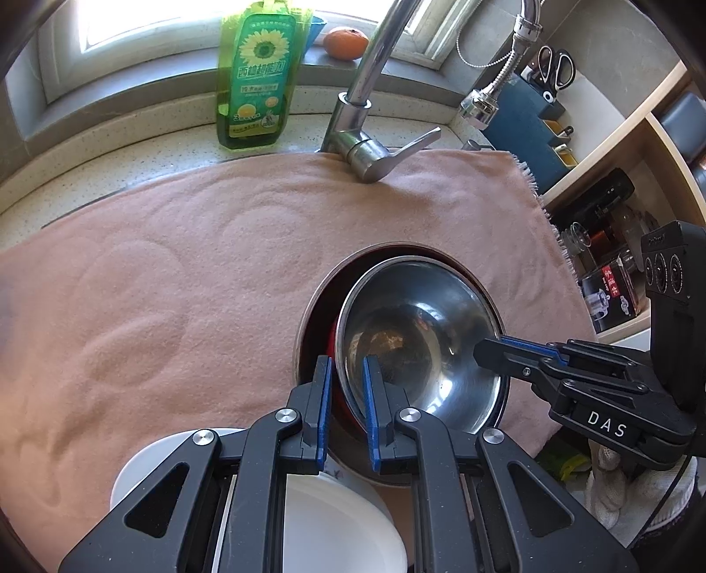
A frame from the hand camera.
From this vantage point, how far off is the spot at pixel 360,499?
4.5 in
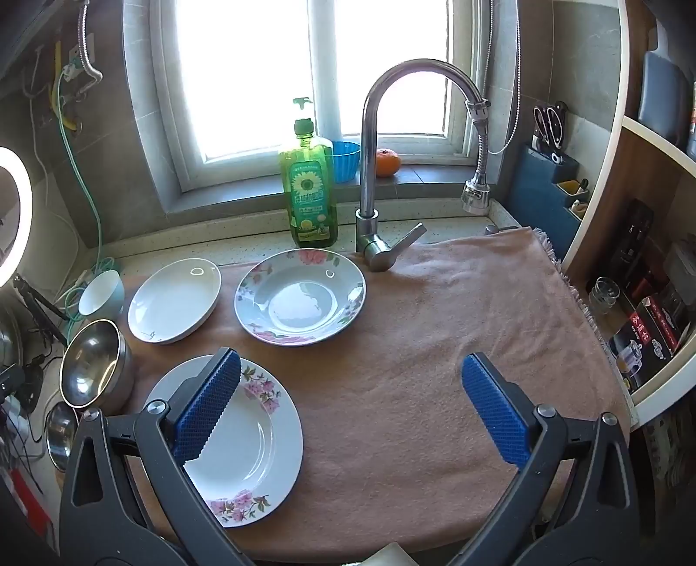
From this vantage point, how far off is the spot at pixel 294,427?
9.1 in
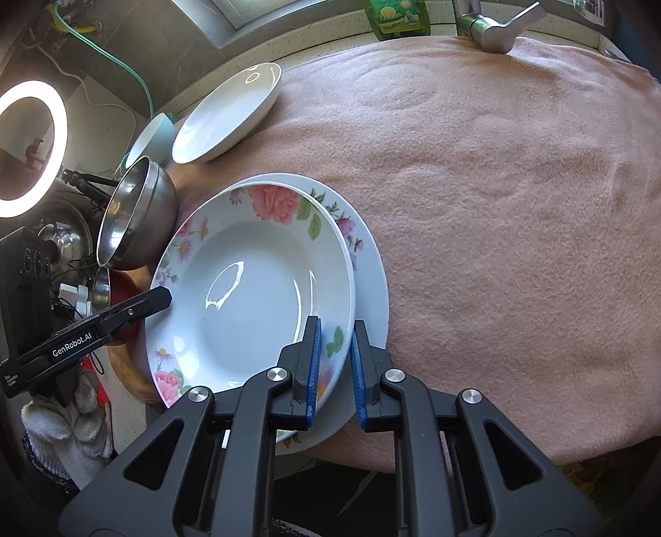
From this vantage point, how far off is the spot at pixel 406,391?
2.7 in
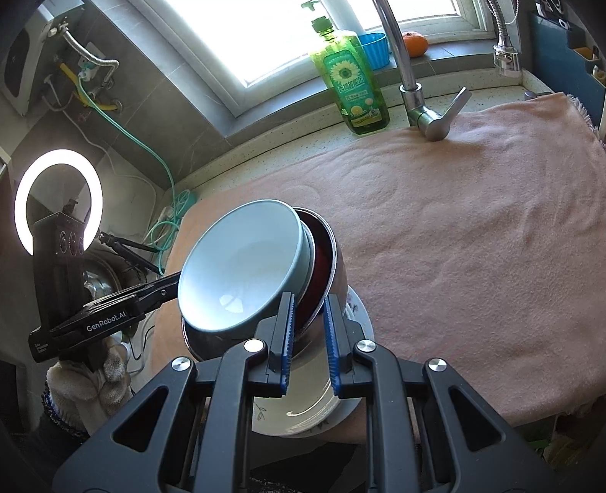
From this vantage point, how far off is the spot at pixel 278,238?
6.5 in
